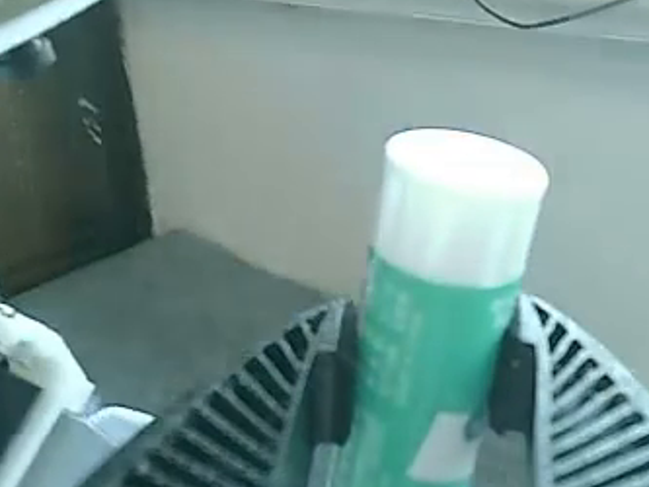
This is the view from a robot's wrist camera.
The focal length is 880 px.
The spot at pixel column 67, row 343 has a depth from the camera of 70.7 cm.
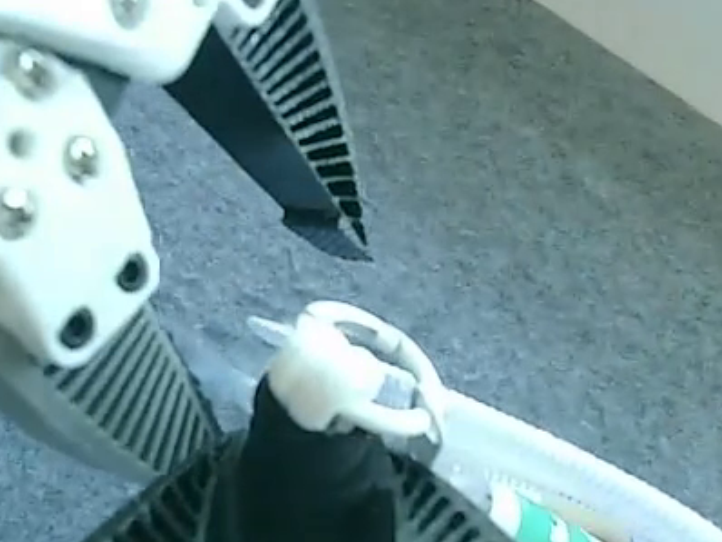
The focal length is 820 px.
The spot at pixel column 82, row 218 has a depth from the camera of 8.5 cm.
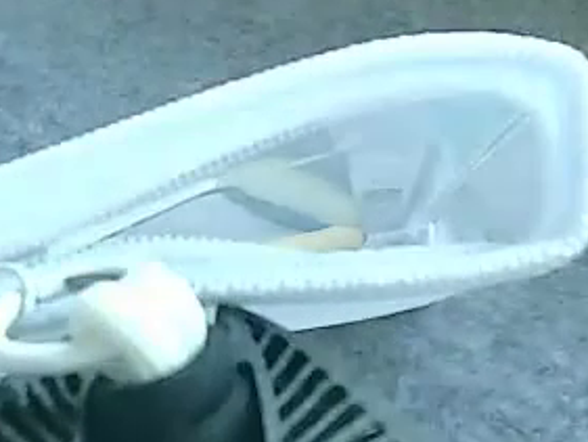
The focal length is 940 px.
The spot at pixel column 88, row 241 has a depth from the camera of 13.0 cm.
